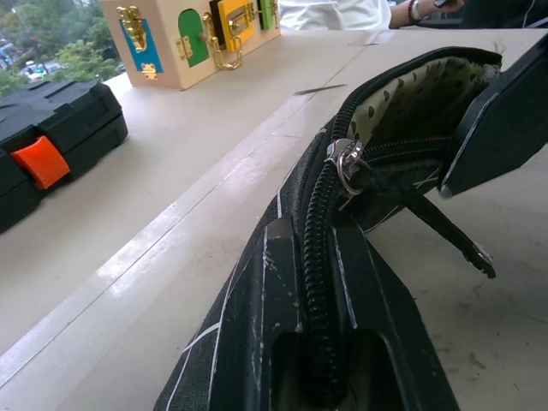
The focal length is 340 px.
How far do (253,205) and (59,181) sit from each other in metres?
0.168

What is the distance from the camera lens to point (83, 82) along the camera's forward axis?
30.9 centimetres

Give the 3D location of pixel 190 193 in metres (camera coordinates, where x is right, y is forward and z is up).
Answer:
(-0.062, 0.251, 0.011)

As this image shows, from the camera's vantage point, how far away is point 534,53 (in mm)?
95

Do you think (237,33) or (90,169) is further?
(237,33)

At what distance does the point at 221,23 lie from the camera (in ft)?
1.405

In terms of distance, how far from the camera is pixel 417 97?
0.409 feet

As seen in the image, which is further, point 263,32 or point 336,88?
point 263,32

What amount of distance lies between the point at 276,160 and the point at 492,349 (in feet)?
0.605

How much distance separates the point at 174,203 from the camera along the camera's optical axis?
24.4 cm

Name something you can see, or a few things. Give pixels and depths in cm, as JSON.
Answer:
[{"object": "grid pouch", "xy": [282, 283], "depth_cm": 6.4}]

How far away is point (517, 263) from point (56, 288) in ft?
0.823

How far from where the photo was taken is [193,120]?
1.142 ft

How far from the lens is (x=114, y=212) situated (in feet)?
0.803

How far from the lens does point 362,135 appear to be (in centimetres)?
11.3

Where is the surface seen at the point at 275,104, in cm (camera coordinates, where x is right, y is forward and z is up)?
(-0.1, 35.3, 10.8)

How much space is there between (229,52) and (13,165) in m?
0.308

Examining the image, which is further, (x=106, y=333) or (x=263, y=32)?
(x=263, y=32)
